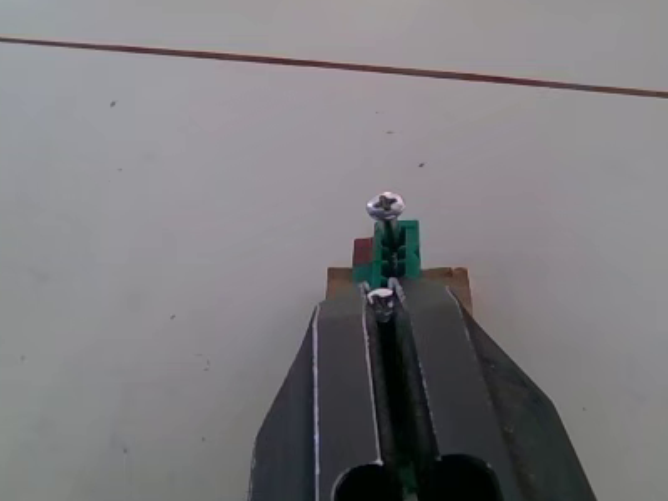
- point (97, 364) depth value: 128 millimeters
- point (420, 461) distance to camera: 65 millimeters
- point (379, 276) depth from viewpoint: 107 millimeters
- estimated depth of point (114, 343): 131 millimeters
- point (483, 106) depth (from camera): 166 millimeters
- sensor-to-point (637, 368) distance: 112 millimeters
